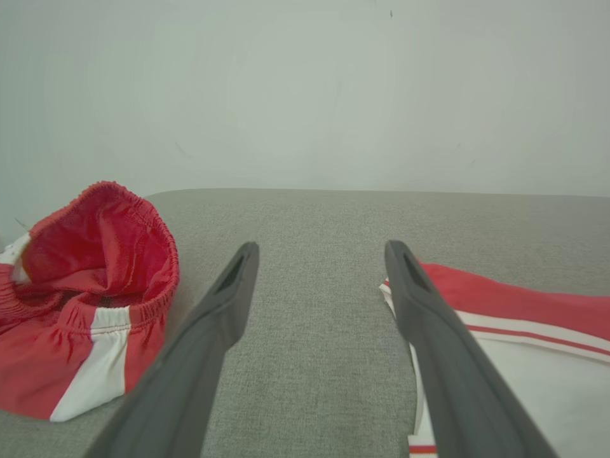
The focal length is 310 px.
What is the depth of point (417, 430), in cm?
17.9
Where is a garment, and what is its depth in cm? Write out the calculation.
Position in the image: (39, 328)
Edge pixels: (9, 245), (107, 401)
Size in the image = sqrt((107 - 9)**2 + (401 - 245)**2) = 184 px
Actual size ~ 11.5 cm
Depth = focal length * actual size / size in the image = 310 * 11.5 / 184 = 19.4 cm
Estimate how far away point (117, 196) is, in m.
0.23
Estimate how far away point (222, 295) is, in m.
0.08
